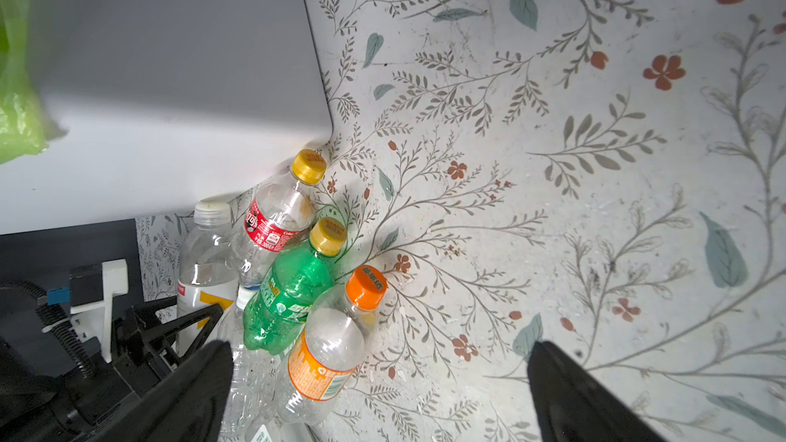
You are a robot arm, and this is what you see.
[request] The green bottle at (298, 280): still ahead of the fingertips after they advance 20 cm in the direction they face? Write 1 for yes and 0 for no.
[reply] 0
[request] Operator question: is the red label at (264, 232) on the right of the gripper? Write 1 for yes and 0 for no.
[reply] 0
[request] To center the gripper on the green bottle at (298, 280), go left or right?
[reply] left
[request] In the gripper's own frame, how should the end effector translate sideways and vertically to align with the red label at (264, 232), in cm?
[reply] left by 11.0 cm; down by 9.4 cm
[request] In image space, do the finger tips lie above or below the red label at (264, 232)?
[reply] below
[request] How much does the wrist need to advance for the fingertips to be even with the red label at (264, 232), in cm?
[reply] 18.9 cm
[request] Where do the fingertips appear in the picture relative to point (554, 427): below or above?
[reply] above
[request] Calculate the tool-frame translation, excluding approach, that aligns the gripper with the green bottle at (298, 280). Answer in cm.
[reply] left by 7.1 cm; down by 11.6 cm
